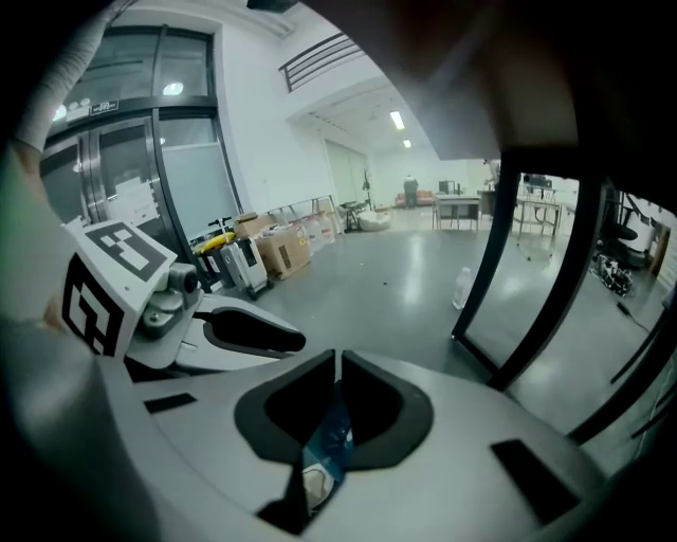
**Question:** How far from the camera would you say the bottle at pixel (462,289) is?
**Answer:** Approximately 0.71 m.

**Question:** How far does the camera sit from the point at (415,199)?
**Answer:** Approximately 5.91 m.

**Question:** Along the viewing direction, how far away is the point at (305,313)?
**Answer:** Approximately 1.06 m.

